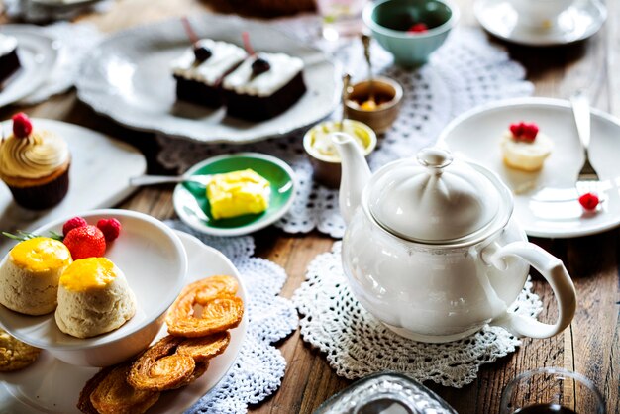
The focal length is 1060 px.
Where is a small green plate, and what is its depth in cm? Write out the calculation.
Pixel: (242, 224)
Edge pixels: (174, 209), (294, 179)
Size in pixels = sqrt((294 - 174)^2 + (209 - 179)^2) = 124 px
Actual size: about 12.3 cm
Distance = focal length * actual size / size in pixels = 1060 * 12.3 / 124 = 105.1 cm
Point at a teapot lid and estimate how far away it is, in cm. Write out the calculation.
Pixel: (438, 198)
Edge pixels: (367, 193), (511, 204)
Size in pixels = sqrt((511 - 367)^2 + (204 - 193)^2) = 144 px
Actual size: about 11.3 cm
Distance = focal length * actual size / size in pixels = 1060 * 11.3 / 144 = 83.2 cm
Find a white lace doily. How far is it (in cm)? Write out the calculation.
Pixel: (413, 126)
Edge pixels: (169, 167), (508, 57)
Size in pixels = sqrt((508 - 169)^2 + (167 - 57)^2) = 356 px
Actual size: about 39.4 cm
Distance = focal length * actual size / size in pixels = 1060 * 39.4 / 356 = 117.3 cm
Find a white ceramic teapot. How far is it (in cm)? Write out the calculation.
Pixel: (440, 247)
Edge pixels: (341, 181), (563, 328)
Size in pixels = sqrt((563 - 341)^2 + (328 - 181)^2) = 266 px
Actual size: about 21.1 cm
Distance = focal length * actual size / size in pixels = 1060 * 21.1 / 266 = 84.1 cm
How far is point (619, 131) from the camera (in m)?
1.064
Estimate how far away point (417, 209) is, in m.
0.831
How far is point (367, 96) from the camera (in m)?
1.145
